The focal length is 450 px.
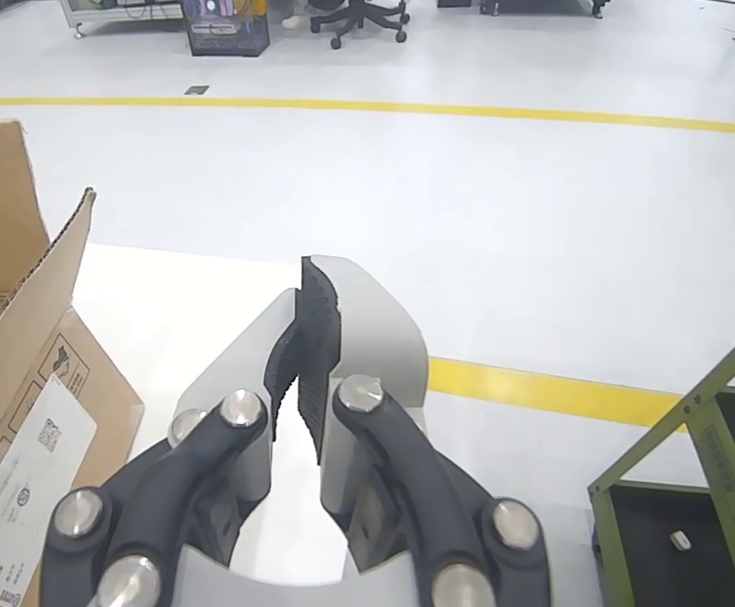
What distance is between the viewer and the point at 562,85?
2269 millimetres

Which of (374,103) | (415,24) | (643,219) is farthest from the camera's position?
(415,24)

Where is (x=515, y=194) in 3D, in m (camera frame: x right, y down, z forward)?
(0.539, -0.407, 1.689)

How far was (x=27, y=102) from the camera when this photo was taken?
2.275 meters

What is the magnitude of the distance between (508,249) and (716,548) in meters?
0.936

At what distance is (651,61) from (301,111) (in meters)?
1.949

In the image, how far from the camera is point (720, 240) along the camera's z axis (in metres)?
1.525

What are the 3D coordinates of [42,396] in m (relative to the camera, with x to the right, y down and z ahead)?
(-0.216, 0.062, 0.266)

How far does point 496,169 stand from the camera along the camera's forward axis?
1.791 meters

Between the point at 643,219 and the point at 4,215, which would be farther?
the point at 643,219

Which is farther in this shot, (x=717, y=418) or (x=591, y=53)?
(x=591, y=53)

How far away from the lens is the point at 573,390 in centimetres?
114.6

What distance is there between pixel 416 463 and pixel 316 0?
3.359m

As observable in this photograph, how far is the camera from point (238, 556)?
0.329 meters

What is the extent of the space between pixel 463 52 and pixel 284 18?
134.6 cm

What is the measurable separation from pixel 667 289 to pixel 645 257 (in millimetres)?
134

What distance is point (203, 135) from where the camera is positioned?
200.8 centimetres

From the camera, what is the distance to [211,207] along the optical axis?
1.642 m

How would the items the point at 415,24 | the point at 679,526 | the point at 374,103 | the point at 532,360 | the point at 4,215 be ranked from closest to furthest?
the point at 4,215 → the point at 679,526 → the point at 532,360 → the point at 374,103 → the point at 415,24

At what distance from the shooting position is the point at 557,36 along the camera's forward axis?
271.1 cm

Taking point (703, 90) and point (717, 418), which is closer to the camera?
point (717, 418)

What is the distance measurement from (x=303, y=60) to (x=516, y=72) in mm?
1219

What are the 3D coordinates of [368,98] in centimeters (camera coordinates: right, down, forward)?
(-0.3, -105.0, 222.3)
